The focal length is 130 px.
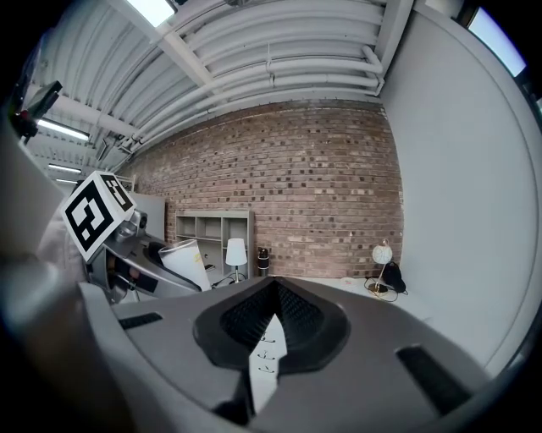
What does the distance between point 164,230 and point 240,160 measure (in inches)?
56.51

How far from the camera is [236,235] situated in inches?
45.79

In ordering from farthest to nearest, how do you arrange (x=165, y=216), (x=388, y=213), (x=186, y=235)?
(x=165, y=216) → (x=186, y=235) → (x=388, y=213)

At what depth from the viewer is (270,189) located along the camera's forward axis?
1.113m

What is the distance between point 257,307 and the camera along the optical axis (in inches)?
3.17

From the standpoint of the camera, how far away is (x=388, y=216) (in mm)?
885

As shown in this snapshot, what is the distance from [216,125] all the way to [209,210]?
102.0 cm

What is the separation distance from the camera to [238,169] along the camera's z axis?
118.6 cm

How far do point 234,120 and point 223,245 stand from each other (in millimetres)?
1344

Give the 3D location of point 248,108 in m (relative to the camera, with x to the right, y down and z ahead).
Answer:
(-0.299, -1.207, 1.174)

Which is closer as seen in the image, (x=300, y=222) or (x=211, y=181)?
(x=300, y=222)

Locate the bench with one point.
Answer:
[334,284]

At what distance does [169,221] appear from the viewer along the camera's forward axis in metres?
1.422

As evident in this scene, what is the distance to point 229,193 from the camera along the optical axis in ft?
3.959

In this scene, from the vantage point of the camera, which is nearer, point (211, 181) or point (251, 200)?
point (251, 200)

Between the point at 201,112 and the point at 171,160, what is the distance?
0.794 m

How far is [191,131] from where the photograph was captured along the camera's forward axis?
4.464 ft

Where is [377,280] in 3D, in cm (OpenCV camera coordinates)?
(85.5, 54.0, 84.2)

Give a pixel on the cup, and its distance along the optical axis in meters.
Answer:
[188, 260], 0.138 meters
